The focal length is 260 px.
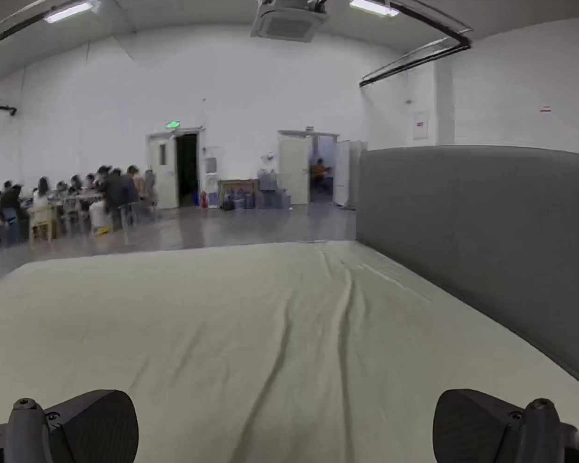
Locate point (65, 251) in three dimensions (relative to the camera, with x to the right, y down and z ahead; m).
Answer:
(-3.279, 0.173, 2.979)

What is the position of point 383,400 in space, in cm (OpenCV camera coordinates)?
(16.5, 28.5, 37.3)

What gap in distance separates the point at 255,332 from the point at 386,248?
0.83m

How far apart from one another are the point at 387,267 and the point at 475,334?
0.51 m

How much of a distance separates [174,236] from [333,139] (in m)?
5.57

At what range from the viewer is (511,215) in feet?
1.81

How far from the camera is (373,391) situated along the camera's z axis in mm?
397

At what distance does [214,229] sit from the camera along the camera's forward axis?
446.1 centimetres

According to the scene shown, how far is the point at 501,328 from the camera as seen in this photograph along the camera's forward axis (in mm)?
557

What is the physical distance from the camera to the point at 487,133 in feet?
18.79

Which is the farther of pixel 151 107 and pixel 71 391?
pixel 151 107

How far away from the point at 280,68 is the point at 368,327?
7.76 m

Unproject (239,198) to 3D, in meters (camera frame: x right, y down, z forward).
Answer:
(-1.255, -0.842, 6.550)

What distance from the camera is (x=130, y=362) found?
43.4cm

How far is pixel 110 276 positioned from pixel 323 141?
25.256 feet

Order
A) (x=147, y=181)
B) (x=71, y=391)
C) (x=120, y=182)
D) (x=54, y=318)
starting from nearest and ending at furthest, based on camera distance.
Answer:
(x=71, y=391) < (x=54, y=318) < (x=120, y=182) < (x=147, y=181)

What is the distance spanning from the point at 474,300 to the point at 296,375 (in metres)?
0.62

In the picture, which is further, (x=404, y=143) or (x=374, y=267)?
(x=404, y=143)

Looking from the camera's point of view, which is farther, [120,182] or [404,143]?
[404,143]

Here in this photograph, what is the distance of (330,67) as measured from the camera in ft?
22.82

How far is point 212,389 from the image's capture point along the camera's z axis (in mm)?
393

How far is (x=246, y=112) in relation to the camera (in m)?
6.71

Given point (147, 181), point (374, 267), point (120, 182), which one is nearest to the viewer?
point (374, 267)
